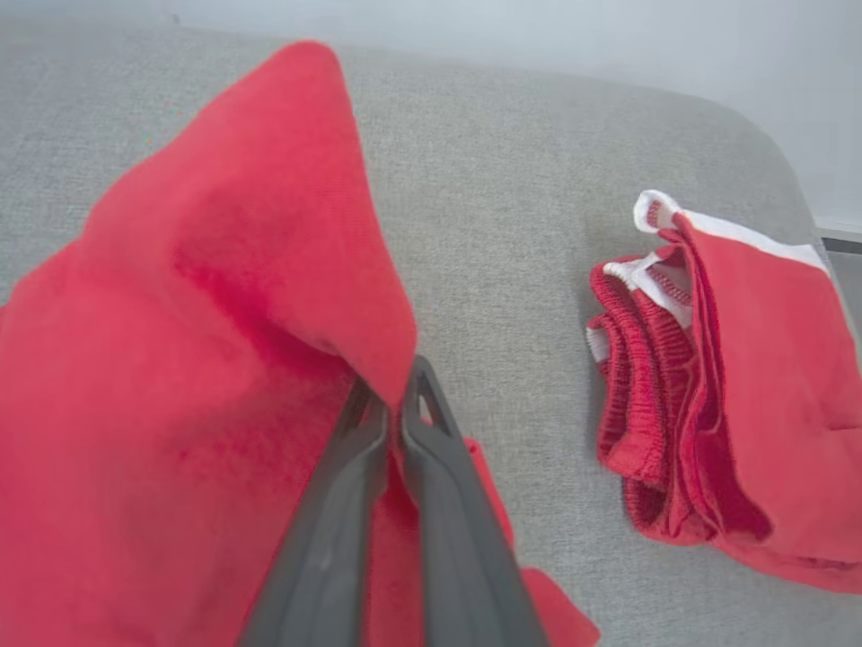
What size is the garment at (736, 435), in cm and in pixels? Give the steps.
Real size ≈ 17.0 cm
Edge pixels: (666, 195), (777, 575)
Size in the image = √((777 - 666)² + (575 - 195)²) = 396 px
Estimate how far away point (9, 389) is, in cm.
14.7
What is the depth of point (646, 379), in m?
0.183
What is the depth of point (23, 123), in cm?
20.7
